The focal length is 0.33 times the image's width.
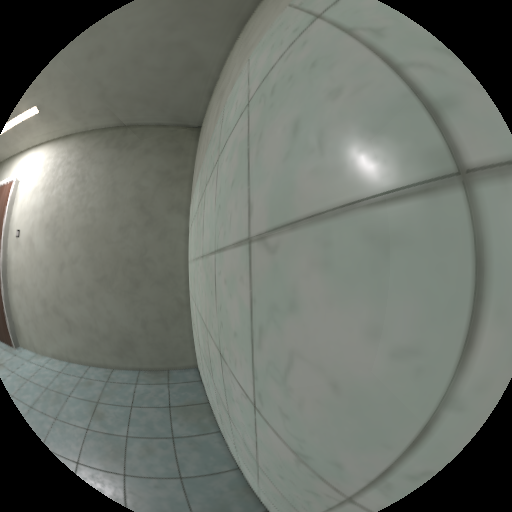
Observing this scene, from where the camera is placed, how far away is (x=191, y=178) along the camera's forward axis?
145.1cm

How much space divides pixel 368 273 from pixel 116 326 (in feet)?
5.75

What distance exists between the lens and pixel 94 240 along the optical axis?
1026 mm

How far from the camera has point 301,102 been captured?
10.4cm

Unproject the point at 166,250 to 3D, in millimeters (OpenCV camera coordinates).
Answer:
(-773, -48, 1337)

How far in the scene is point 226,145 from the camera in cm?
32.6

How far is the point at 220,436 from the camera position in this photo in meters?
0.58

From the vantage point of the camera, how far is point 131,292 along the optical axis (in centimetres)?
117.3

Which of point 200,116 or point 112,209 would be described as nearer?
point 112,209

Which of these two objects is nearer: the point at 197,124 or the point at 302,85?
the point at 302,85

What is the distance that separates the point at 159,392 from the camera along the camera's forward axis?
0.89 metres

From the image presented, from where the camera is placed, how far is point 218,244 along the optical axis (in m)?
0.35

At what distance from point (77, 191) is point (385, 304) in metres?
2.09

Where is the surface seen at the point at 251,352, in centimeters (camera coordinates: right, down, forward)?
(-0.6, 12.6, 19.9)

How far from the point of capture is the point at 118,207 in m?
1.14

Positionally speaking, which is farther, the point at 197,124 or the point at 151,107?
the point at 197,124

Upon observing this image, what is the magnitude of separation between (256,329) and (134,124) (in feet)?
7.37

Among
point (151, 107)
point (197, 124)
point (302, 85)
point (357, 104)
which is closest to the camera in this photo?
point (357, 104)

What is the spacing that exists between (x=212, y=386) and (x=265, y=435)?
22.55 inches

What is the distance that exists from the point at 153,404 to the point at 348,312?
1460 mm

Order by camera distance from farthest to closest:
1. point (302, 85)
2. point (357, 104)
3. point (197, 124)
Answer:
point (197, 124), point (302, 85), point (357, 104)

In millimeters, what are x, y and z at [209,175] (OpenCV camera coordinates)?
(-154, -266, 508)

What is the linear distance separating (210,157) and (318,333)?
623mm
